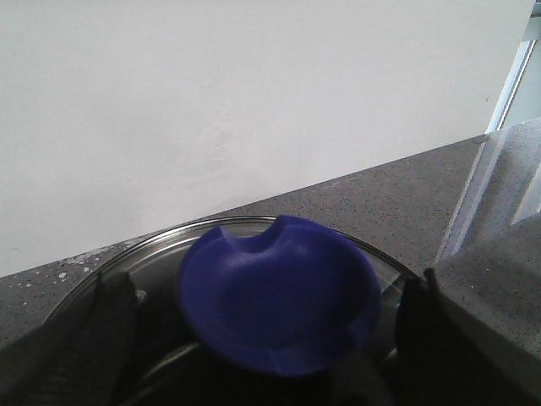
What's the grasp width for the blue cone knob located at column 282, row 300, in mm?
61 millimetres

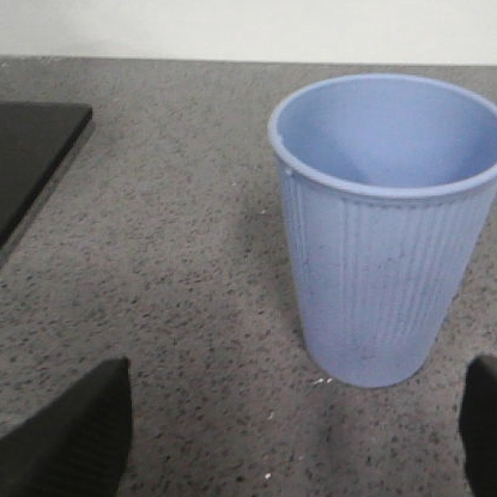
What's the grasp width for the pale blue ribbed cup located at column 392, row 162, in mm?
71 millimetres

